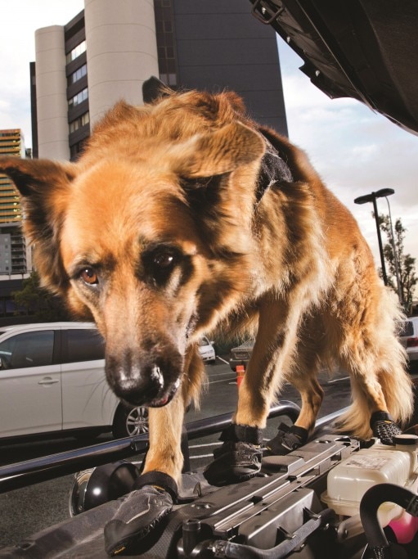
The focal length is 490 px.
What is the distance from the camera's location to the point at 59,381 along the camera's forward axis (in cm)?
511

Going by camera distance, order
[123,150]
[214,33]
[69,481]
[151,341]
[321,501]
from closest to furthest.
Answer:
1. [151,341]
2. [123,150]
3. [321,501]
4. [214,33]
5. [69,481]

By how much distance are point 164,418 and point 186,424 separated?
0.39 m

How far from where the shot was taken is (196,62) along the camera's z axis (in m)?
2.05

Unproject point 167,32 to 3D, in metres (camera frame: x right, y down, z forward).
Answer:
(-0.16, -0.96, 1.90)

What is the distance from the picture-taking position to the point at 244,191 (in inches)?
56.0

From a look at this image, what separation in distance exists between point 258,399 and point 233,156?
0.95 meters

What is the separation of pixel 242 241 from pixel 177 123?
0.41 m

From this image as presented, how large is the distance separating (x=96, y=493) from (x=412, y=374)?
7.05m

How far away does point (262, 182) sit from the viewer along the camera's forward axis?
1.53m

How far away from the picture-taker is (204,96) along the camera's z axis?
1581 millimetres

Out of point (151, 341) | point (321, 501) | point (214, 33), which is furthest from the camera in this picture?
point (214, 33)

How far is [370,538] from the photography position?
133 centimetres

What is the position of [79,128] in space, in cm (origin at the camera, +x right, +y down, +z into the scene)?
(-44, -52, 168)

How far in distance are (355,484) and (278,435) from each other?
2.48 feet

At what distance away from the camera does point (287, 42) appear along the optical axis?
1.60 metres

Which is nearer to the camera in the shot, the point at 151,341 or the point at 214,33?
the point at 151,341

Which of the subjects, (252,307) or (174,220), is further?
(252,307)

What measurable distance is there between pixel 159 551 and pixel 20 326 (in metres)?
4.72

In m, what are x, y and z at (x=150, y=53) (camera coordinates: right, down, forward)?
(-0.20, -0.78, 1.70)

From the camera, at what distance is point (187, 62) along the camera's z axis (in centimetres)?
201

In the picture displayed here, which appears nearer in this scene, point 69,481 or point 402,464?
point 402,464

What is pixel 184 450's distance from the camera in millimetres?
1958
